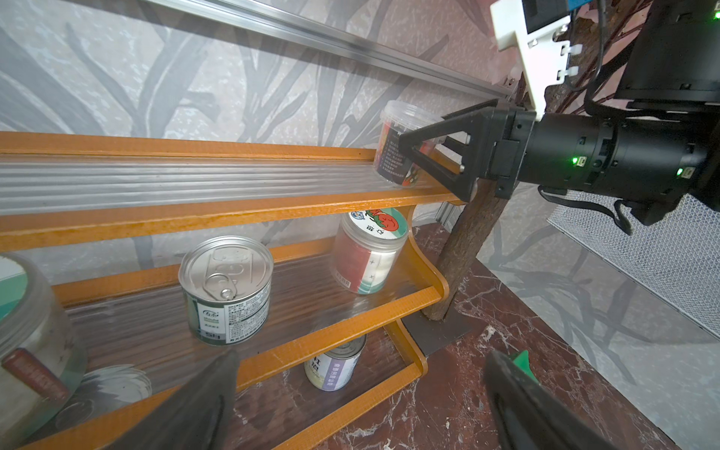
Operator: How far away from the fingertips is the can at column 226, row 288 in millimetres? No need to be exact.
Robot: About 160 millimetres.
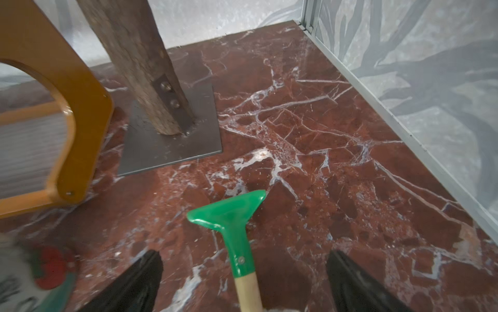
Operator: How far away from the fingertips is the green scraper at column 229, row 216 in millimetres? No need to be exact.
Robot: About 60 millimetres.
